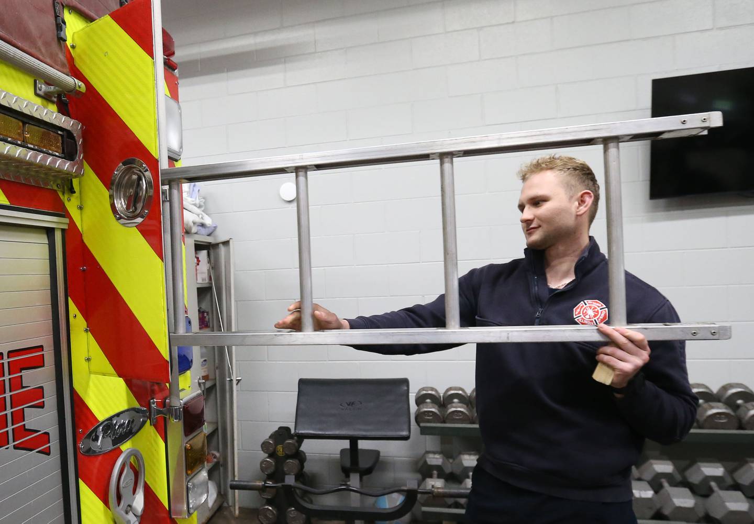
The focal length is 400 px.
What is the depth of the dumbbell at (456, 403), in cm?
213.7
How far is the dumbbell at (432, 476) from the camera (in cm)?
220.3
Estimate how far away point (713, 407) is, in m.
1.91
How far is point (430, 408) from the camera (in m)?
2.13
